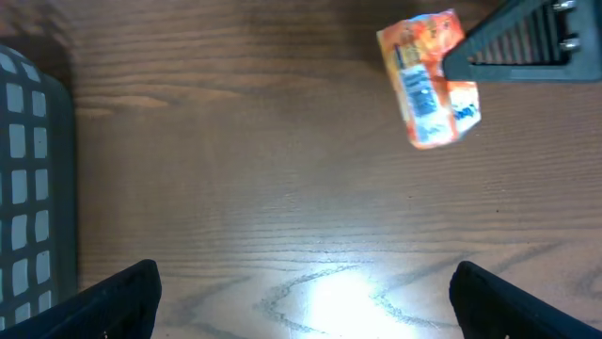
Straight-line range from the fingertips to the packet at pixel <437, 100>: 5.5 in.
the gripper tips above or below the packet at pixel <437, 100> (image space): Below.
